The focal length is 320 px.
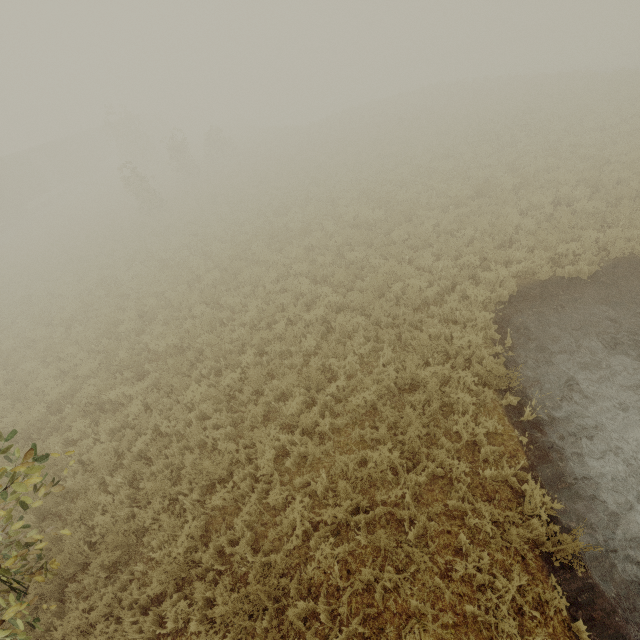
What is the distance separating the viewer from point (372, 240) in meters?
12.3

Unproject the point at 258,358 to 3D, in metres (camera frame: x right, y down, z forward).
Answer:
(-1.64, 1.03, 8.55)

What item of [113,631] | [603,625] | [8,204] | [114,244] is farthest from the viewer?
[8,204]

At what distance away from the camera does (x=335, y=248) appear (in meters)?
12.4

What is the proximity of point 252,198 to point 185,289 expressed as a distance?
9029 mm

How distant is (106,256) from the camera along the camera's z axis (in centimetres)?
1769

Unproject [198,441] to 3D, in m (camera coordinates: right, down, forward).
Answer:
(-2.72, 2.72, 7.17)

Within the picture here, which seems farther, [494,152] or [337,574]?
[494,152]

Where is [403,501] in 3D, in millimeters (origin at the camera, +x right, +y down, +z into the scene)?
(1412, 3069, 5410)

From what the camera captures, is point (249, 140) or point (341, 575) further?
point (249, 140)

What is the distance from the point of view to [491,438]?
5.85 meters

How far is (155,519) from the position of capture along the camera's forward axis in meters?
6.19

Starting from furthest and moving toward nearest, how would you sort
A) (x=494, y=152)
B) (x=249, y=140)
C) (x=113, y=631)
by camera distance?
(x=249, y=140) > (x=494, y=152) > (x=113, y=631)

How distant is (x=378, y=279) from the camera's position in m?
9.30

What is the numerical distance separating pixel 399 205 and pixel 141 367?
11.9 meters

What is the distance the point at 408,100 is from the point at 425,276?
31.0 meters

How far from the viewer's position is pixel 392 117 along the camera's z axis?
86.9 feet
